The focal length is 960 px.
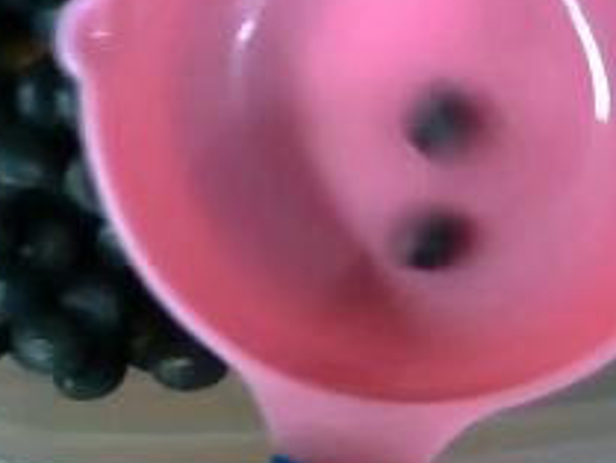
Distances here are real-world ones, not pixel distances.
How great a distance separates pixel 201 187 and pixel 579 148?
0.145 feet

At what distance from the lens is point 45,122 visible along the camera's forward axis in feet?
0.405

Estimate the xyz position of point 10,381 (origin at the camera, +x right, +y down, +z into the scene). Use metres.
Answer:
(-0.039, 0.020, 0.127)

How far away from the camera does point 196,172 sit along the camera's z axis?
10.9 centimetres

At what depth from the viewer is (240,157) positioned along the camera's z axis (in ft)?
0.368

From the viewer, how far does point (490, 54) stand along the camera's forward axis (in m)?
0.112

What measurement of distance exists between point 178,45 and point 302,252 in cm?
2.8

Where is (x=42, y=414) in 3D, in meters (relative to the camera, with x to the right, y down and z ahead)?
(-0.034, 0.024, 0.124)

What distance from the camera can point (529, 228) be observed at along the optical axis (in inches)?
4.48

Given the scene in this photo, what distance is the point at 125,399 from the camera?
13.4cm

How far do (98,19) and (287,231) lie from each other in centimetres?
3.2

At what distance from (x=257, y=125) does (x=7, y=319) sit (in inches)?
1.74

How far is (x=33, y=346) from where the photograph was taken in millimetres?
127

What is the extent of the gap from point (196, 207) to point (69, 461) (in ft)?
0.117

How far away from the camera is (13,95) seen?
0.406ft

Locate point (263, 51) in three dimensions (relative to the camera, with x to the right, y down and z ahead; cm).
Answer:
(-0.5, -2.1, 11.2)

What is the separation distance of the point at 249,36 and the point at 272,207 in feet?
0.066

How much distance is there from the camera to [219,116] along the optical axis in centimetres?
11.1
